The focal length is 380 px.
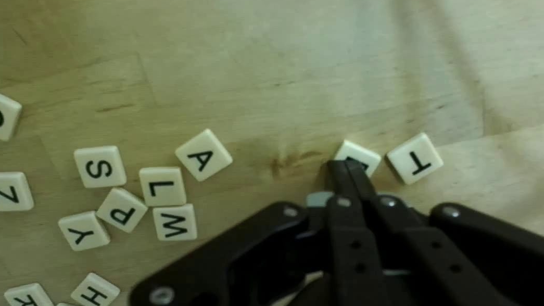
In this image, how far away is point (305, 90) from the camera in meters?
0.159

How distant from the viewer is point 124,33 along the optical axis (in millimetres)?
150

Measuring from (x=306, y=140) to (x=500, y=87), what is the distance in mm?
83

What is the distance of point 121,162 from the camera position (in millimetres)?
172

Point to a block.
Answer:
(203, 155)

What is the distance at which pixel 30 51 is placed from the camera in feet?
0.501

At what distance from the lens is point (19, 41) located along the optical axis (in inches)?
5.95

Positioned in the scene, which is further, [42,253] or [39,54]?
[42,253]

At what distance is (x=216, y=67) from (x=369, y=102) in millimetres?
65

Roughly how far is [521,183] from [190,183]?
154 mm

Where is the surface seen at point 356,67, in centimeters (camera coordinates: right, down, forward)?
(3.4, -3.5, 15.5)

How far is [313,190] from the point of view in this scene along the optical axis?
17.9cm

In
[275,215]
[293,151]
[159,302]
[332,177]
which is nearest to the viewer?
[159,302]

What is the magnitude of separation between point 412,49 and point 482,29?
28 mm

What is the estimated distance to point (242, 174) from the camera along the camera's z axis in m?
0.176

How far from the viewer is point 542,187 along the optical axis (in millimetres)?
178

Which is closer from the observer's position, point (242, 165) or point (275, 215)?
point (275, 215)

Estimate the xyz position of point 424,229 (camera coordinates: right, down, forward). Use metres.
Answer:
(0.041, 0.021, 0.104)
